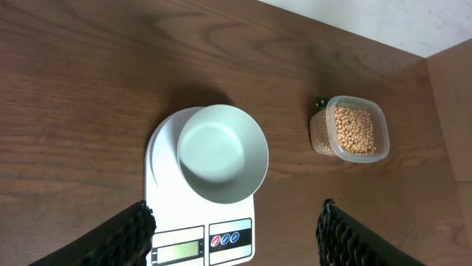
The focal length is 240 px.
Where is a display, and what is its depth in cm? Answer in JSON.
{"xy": [174, 252], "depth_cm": 29.6}
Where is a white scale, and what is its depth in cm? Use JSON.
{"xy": [203, 236], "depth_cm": 31.6}
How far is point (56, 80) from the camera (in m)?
0.288
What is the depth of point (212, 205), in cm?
32.4
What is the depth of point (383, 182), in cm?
56.0
